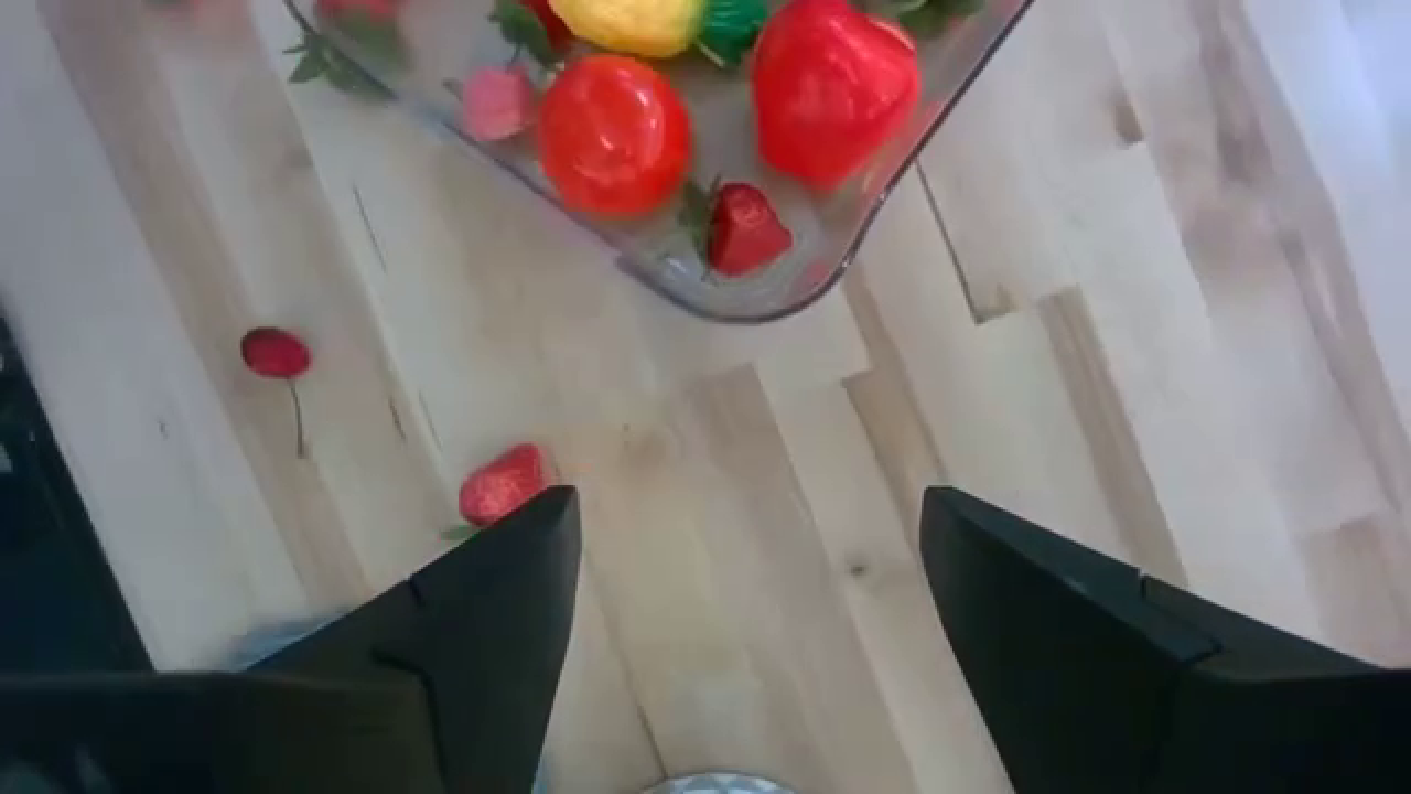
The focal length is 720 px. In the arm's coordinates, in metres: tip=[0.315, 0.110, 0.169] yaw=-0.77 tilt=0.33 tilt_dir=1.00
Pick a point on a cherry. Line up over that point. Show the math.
Cherry: at (276, 349)
Going straight down, the gripper lands at: (760, 422)
Offset right in the image: about -0.183 m
Offset up in the image: about 0.028 m
Image right, in the arm's axes = (cos(yaw), sin(yaw)) = (cos(-0.77), sin(-0.77)) = (0.718, -0.696)
Image up, in the arm's axes = (-sin(yaw), cos(yaw)) = (0.696, 0.718)
Move = offset right * image right + offset up * image up = -0.183 * (0.718, -0.696) + 0.028 * (0.696, 0.718) = (-0.112, 0.147) m
New position = tip + move = (0.315, 0.110) + (-0.112, 0.147) = (0.203, 0.257) m
Length of the move = sqrt((-0.112)^2 + 0.147^2) = 0.185 m
Lined up already (within 0.02 m)? 0.185 >= 0.02, so no
